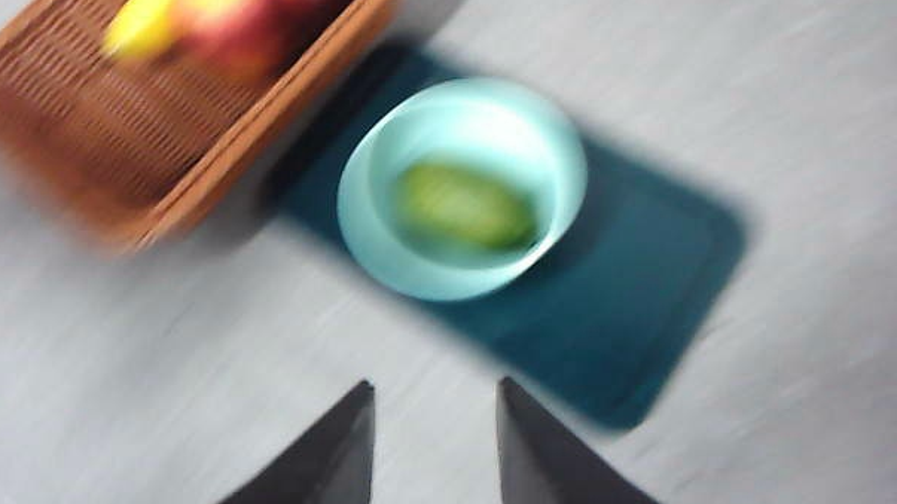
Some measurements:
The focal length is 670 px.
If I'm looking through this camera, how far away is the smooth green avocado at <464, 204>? approximately 0.35 m
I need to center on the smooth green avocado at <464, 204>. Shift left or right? right
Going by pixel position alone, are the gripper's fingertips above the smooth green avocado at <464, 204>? no
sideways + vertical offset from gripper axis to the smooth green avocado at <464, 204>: right 0.02 m / down 0.04 m
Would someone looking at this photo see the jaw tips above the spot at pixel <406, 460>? yes
